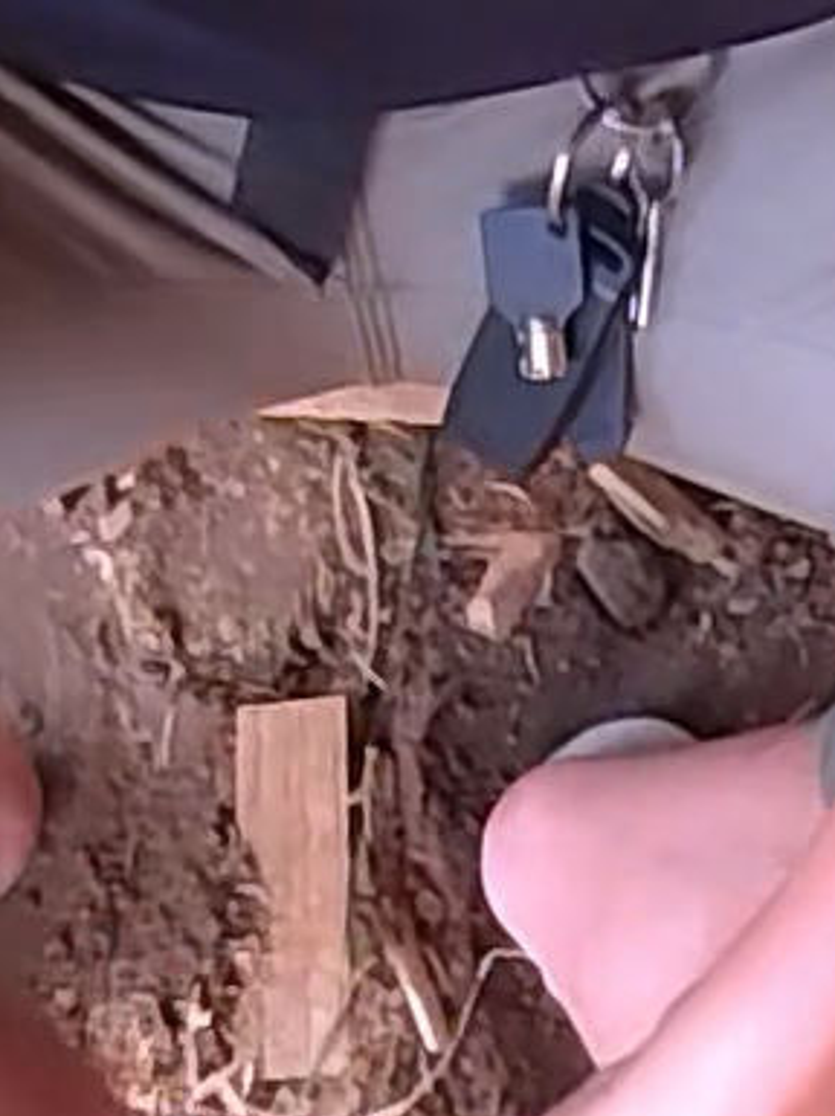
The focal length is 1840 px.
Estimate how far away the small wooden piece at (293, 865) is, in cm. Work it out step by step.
Opposite edges: (293, 699), (300, 1078)
Physical span: about 12.5 cm
Span in the image = sqrt((300 - 293)^2 + (1078 - 699)^2) = 379 px
Depth = focal length * physical span / span in the image = 1840 * 12.5 / 379 = 60.7 cm
